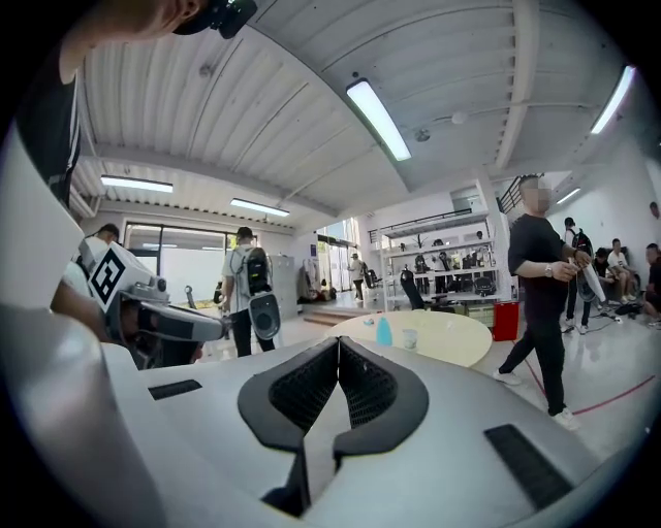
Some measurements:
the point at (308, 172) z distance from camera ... 2.41 m
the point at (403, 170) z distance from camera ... 2.47 m
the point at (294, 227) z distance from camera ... 5.17 m
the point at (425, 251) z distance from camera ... 2.37 m
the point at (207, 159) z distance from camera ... 1.61 m
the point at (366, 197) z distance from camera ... 3.45 m
